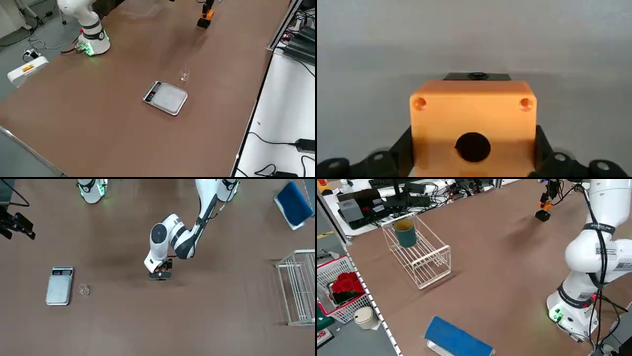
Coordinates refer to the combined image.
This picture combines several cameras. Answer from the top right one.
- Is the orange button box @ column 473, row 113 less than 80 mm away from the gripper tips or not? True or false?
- True
